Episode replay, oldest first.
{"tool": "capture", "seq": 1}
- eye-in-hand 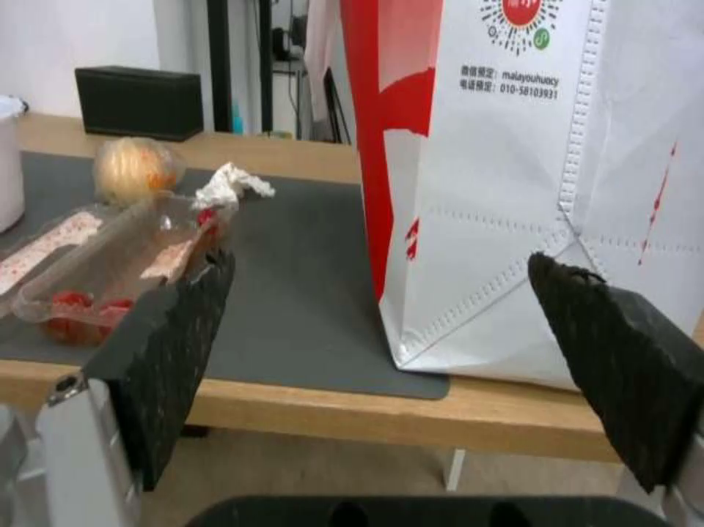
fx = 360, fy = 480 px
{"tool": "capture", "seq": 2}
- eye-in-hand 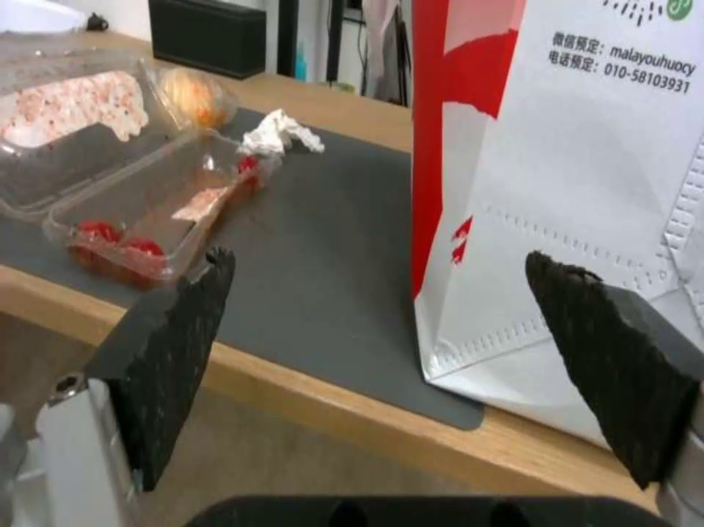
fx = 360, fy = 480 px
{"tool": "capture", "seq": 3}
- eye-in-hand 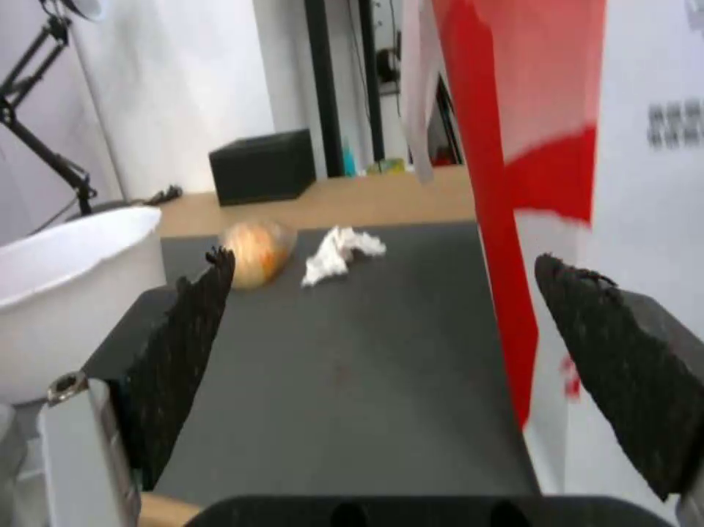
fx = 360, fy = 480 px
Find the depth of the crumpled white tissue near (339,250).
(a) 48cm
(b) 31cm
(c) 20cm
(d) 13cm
a
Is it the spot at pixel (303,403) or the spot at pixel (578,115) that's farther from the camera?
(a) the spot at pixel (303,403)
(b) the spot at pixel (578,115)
a
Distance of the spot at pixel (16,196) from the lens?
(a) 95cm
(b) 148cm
a
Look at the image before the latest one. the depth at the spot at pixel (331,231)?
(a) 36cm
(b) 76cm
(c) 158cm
a
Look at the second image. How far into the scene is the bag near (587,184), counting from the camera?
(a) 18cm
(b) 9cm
a
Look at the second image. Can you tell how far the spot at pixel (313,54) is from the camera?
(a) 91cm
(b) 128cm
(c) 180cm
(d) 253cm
b
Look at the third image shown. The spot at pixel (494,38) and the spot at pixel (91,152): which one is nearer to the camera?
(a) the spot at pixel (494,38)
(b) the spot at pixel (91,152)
a
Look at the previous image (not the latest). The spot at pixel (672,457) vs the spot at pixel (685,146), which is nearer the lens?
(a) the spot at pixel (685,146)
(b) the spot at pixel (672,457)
b
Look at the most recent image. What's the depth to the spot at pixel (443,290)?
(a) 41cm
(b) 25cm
a
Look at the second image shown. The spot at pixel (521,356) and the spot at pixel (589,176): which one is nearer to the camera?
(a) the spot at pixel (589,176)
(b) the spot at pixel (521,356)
a
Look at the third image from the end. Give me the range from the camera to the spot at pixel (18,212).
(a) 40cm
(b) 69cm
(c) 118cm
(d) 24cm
a
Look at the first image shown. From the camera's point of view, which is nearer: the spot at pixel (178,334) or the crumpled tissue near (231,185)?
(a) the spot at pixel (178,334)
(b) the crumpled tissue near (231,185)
a
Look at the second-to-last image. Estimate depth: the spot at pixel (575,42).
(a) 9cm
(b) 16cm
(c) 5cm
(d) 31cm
b
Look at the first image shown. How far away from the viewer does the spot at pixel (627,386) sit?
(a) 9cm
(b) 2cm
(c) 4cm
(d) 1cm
a
